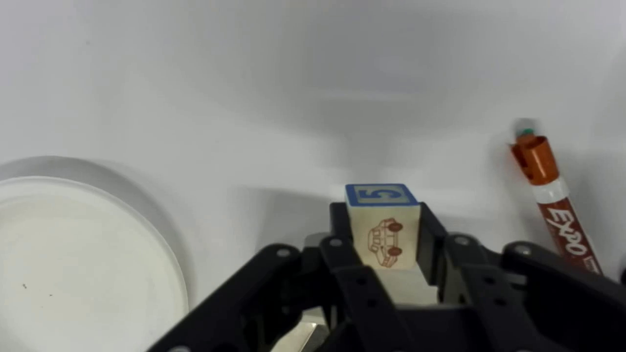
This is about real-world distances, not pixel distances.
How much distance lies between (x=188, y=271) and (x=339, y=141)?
0.397 ft

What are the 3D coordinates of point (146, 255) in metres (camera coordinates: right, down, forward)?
(-0.101, 0.046, 0.215)

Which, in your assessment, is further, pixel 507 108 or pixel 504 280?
pixel 507 108

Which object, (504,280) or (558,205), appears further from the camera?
(558,205)

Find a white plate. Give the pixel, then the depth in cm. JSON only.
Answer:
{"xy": [83, 264], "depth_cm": 21.7}

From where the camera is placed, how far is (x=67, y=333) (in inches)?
8.98

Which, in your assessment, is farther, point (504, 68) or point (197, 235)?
point (197, 235)

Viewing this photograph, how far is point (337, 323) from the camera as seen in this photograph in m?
0.100

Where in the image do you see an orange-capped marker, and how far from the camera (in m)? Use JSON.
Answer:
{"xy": [565, 222], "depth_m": 0.197}

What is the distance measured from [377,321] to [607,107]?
198 millimetres

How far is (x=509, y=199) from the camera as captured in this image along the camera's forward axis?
0.208 m

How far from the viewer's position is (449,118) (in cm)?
19.8

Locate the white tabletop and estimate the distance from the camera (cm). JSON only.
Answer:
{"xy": [205, 98], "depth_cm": 19.6}

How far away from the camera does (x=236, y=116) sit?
0.649 ft

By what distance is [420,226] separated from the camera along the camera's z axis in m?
0.150

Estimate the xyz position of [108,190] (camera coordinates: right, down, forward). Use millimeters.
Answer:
(-117, 7, 203)

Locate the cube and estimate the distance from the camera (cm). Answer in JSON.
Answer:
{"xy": [386, 239], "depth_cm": 14.9}

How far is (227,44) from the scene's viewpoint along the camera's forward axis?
189 mm

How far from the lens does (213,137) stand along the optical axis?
201 millimetres

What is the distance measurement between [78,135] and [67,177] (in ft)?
0.082

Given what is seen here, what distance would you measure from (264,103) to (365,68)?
5.8cm
